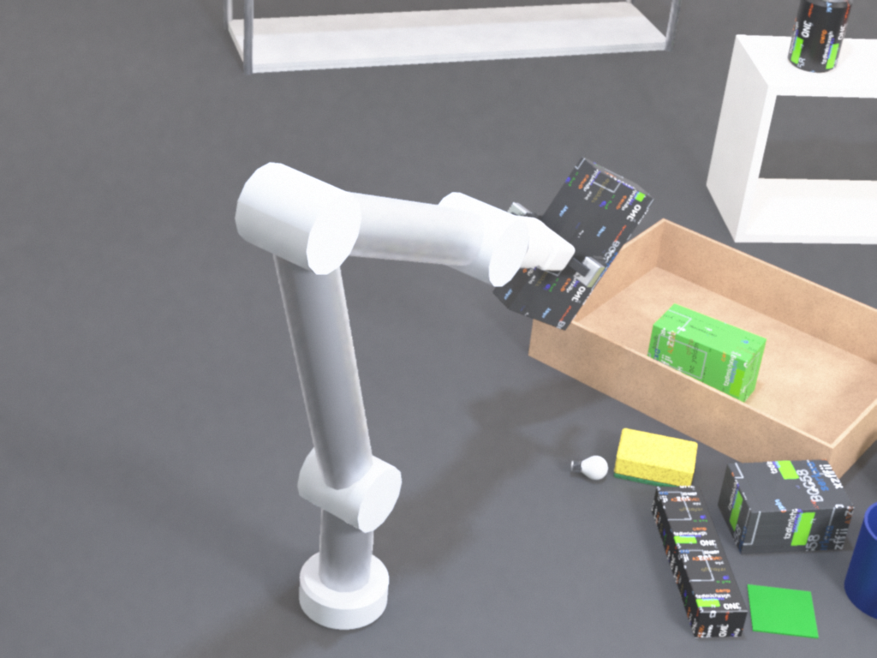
Taking depth into account, what's the distance between the bulb at (591, 467) and the box at (784, 506)?
Answer:
0.22 meters
How far does the bulb at (591, 467) lie from the point of view of this shot?
Answer:
1.67 meters
Based on this photo, what's the distance between the surface at (4, 506) and the surface at (772, 620)?
Answer:
0.80 meters
Of the two, the surface at (602, 54) and the tile at (782, 611), which is closest to the camera?
Answer:
The tile at (782, 611)
How far does the box at (784, 506) lie from the point of view of this shot?
Answer:
1.58 meters
distance the tile at (782, 611) and the surface at (174, 7)
Answer:
1.66 meters
